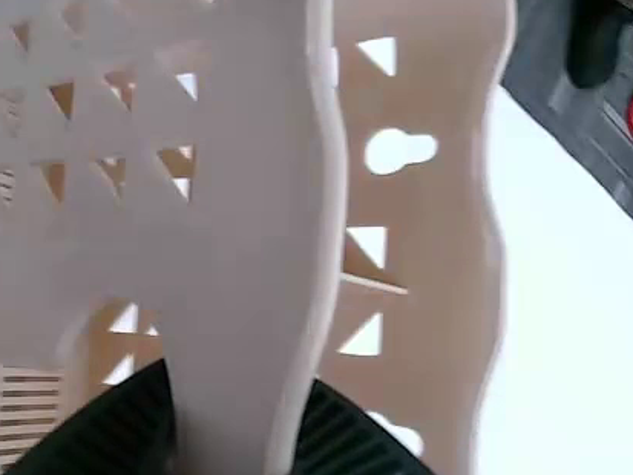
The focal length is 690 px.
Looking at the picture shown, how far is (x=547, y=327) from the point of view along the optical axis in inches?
13.37

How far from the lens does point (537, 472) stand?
1.072ft

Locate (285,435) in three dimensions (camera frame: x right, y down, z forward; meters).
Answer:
(-0.004, 0.029, 0.100)

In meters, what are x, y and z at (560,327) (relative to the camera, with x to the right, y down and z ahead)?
(0.115, 0.043, 0.343)

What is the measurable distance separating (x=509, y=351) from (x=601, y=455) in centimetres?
7.1

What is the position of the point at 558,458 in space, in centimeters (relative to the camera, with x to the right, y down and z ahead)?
(11.1, 10.2, 33.3)

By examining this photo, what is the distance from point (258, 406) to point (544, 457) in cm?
26.6

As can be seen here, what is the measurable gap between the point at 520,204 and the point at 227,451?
26.5 cm

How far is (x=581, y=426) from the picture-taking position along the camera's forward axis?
341 millimetres

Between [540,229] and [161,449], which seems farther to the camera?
[540,229]

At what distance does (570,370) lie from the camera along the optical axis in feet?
1.125

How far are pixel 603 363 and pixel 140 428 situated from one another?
0.300 m

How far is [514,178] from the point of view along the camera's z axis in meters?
0.341

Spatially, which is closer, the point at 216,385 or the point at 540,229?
the point at 216,385

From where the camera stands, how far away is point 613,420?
0.350 m

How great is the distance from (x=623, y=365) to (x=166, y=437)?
31.0 centimetres

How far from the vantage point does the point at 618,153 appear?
143.1cm

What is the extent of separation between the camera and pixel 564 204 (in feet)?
1.159

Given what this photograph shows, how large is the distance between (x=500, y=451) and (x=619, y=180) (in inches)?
48.55

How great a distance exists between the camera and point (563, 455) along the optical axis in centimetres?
33.4
